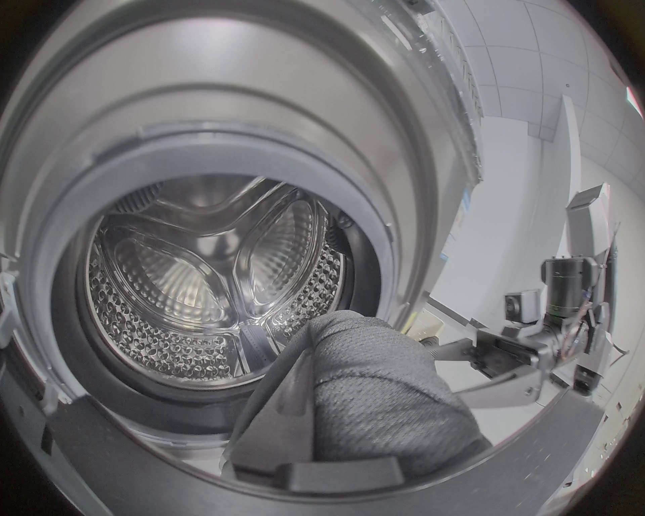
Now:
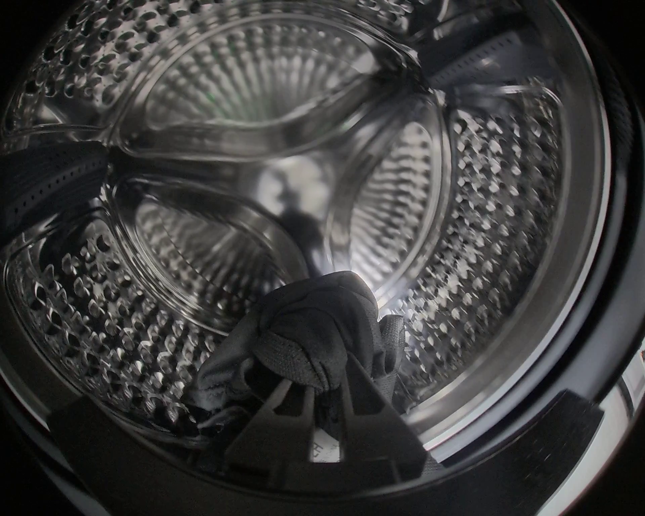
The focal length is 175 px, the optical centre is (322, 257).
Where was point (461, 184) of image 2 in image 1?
[319, 240]
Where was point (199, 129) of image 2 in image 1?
[164, 205]
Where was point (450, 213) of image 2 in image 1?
[313, 256]
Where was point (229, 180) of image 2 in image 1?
[180, 235]
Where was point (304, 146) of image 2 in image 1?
[223, 221]
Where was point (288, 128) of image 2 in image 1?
[214, 213]
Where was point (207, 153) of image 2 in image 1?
[168, 220]
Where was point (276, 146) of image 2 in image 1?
[208, 221]
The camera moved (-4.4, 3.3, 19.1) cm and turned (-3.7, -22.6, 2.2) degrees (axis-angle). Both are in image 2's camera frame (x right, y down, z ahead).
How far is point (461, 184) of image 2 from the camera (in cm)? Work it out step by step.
Same point in image 1: (319, 240)
Lens distortion: too large to triangulate
Depth by eye: about 19.4 cm
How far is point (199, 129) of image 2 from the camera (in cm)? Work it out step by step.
Same point in image 1: (164, 205)
Lens distortion: too large to triangulate
Depth by eye: about 13.7 cm
